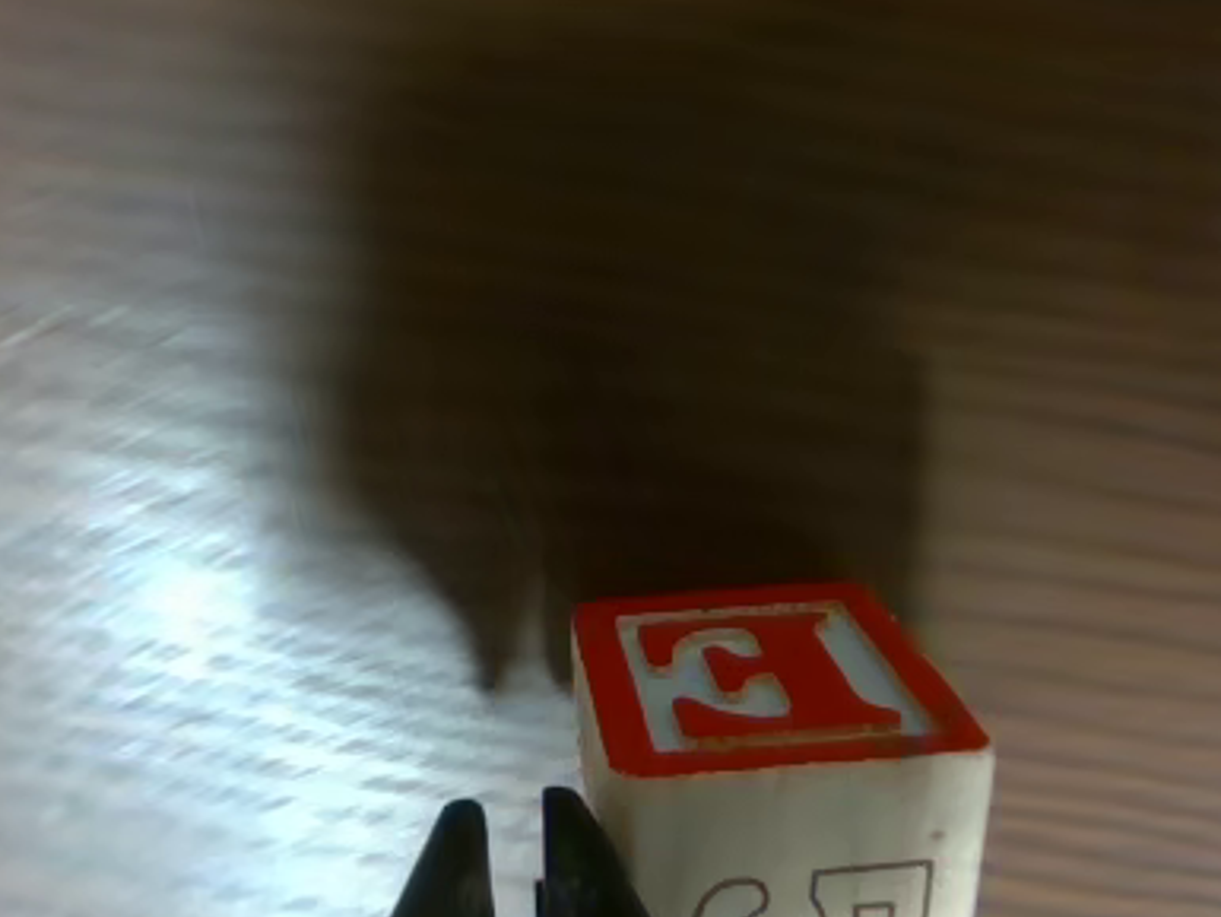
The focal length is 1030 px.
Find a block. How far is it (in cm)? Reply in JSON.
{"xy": [788, 756], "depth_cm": 8.2}
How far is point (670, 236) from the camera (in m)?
0.093
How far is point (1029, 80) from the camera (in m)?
0.089
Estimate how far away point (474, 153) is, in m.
0.090
